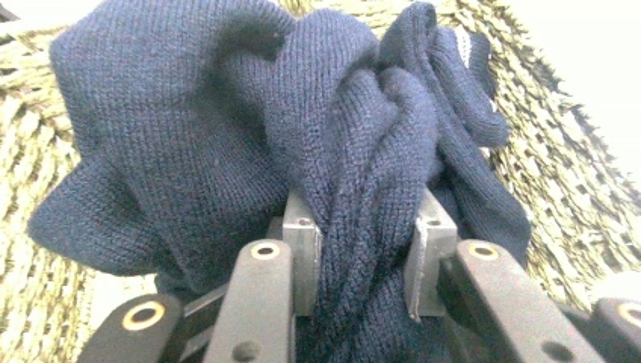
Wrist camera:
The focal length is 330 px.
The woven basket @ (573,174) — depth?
The depth is 12.9 centimeters.

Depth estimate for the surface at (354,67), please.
Around 9.3 centimeters.

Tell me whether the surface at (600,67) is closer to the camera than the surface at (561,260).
no

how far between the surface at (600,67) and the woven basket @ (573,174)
About 22.2 centimeters apart.

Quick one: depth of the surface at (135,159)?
About 7.8 centimeters from the camera.

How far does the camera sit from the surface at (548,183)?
Roughly 14.4 centimeters.

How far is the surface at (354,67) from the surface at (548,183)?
It comes to 10.9 centimeters.

